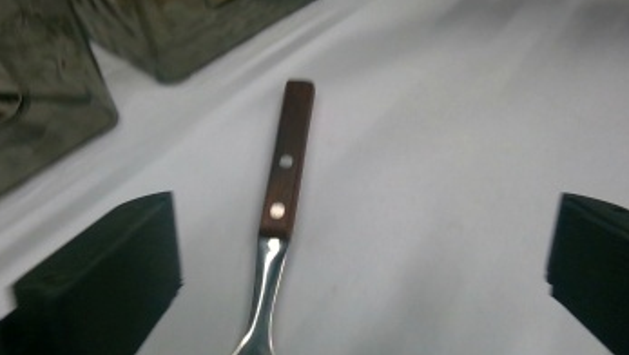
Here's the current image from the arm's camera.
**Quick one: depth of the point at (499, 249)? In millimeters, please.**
166 mm

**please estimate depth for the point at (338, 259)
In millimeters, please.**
160 mm

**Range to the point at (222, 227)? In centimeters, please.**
16.7 cm

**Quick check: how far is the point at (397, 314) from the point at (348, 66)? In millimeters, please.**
154 mm

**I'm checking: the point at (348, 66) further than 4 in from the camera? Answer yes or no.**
yes

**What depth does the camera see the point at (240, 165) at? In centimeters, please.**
18.9 cm

